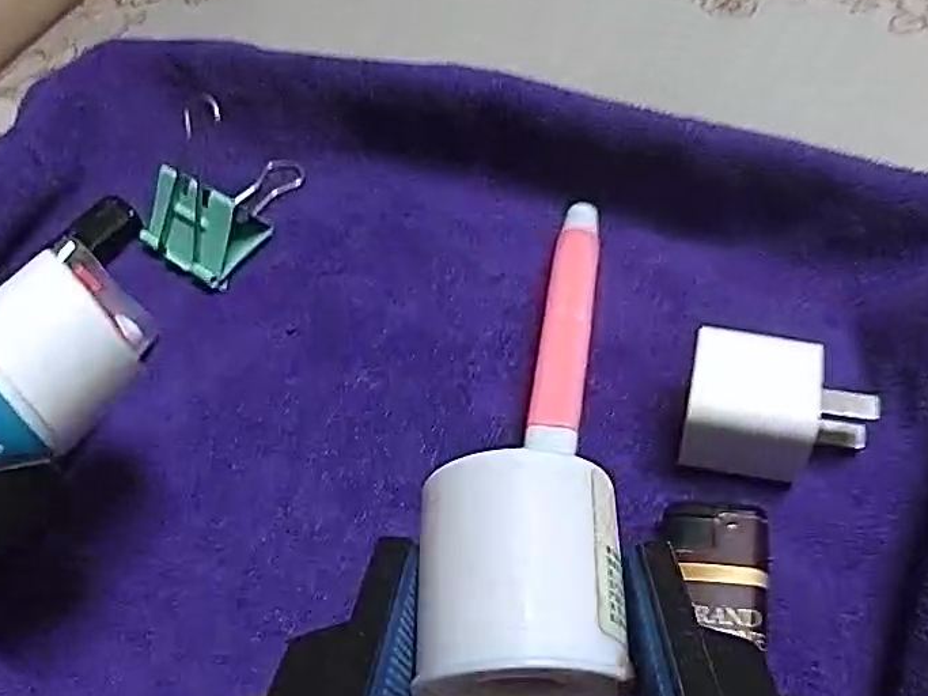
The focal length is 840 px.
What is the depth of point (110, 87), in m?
0.278
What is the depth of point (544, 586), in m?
0.099
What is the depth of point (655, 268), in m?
0.227
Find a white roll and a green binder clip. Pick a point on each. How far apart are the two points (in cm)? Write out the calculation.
White roll: at (518, 544), depth: about 10.2 cm
Green binder clip: at (201, 231), depth: about 23.6 cm
Gap across the image: about 11.3 cm
Depth gap = 23.6 - 10.2 = 13.4 cm
Distance = sqrt(gap across the image^2 + depth gap^2) = sqrt(11.3^2 + 13.4^2) = 17.5 cm
